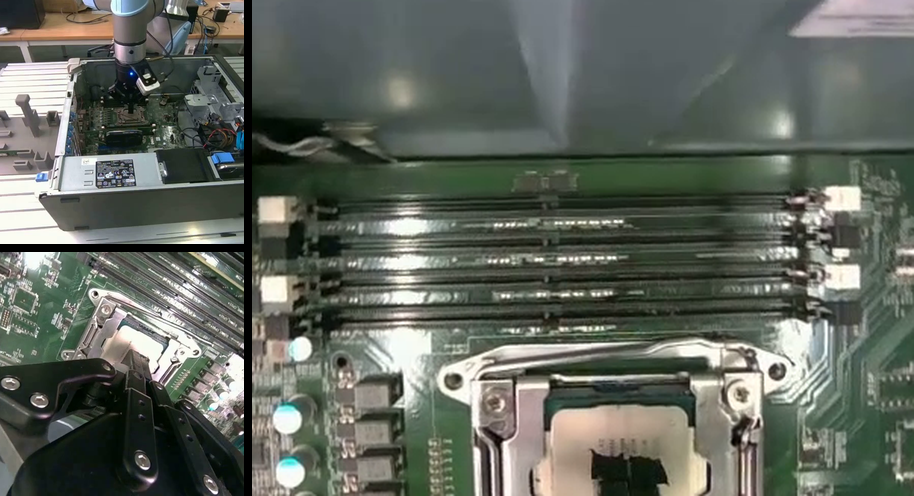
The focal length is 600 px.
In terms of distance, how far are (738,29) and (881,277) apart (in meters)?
0.13

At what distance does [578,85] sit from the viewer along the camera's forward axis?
0.10 m

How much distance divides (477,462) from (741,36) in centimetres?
14.0

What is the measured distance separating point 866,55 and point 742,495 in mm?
135

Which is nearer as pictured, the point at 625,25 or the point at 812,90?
the point at 625,25

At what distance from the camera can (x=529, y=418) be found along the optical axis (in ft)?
0.56

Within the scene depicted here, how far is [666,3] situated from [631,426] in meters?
0.13

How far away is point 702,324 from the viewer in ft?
0.58

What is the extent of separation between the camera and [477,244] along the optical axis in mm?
173

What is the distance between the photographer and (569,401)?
17.0 cm

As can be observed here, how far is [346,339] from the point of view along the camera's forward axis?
0.17 metres

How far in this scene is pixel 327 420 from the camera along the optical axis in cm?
17.5

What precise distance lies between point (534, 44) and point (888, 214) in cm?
14.0

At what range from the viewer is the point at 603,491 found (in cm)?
14.5

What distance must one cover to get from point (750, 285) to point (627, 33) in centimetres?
11.8

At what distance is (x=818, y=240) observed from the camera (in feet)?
0.54

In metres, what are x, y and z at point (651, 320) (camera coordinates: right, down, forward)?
(0.020, 0.021, 0.175)

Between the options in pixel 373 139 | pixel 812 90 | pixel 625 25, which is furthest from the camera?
pixel 373 139

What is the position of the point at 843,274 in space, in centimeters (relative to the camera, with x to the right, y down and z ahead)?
(6.9, 0.7, 15.9)

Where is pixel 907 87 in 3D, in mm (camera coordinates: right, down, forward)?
(53, -26, 98)

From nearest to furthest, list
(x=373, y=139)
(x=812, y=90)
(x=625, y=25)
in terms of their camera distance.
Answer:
(x=625, y=25) < (x=812, y=90) < (x=373, y=139)

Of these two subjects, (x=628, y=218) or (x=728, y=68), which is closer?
(x=728, y=68)

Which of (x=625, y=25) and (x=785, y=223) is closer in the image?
(x=625, y=25)
